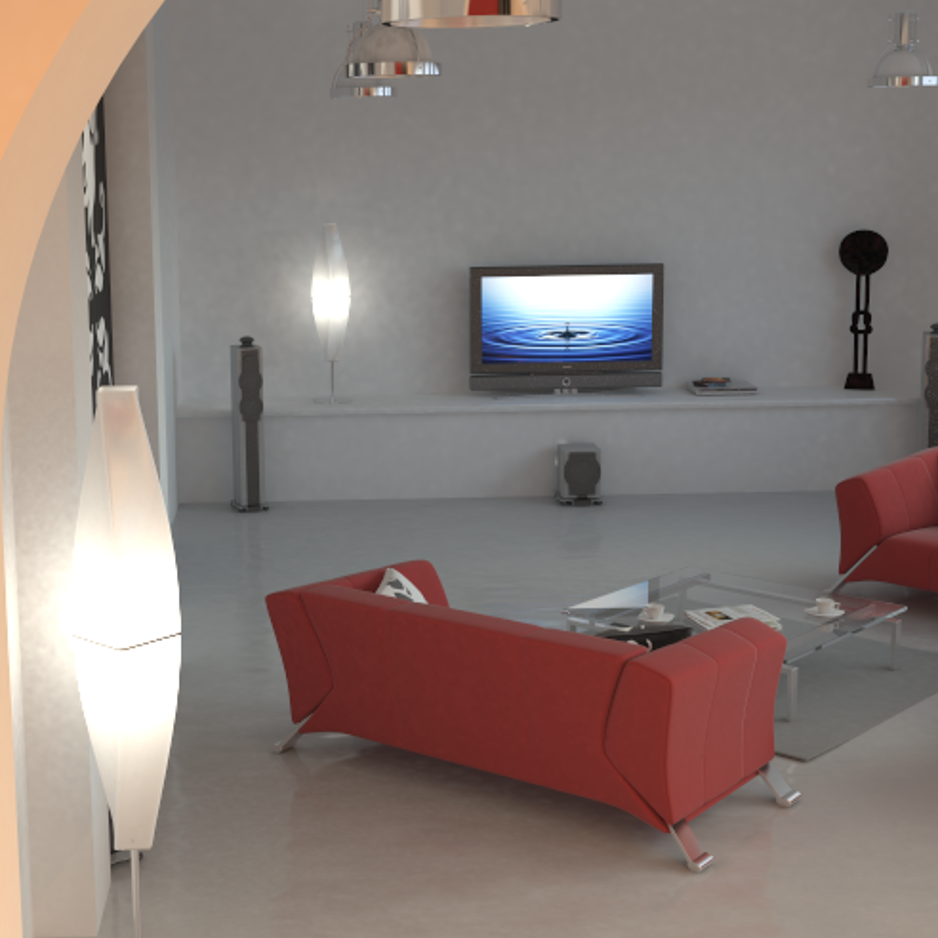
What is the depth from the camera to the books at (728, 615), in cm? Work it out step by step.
Opposite edges: (685, 616), (780, 618)
Physical size parallel to the image plane ≈ 42.5 cm
Size in pixels = √((780 - 685)² + (618 - 616)²) = 95 px
Focal length ≈ 1690 px
Distance from the camera = focal length · physical size / size in pixels = 1690 · 42.5 / 95 = 756.1 cm
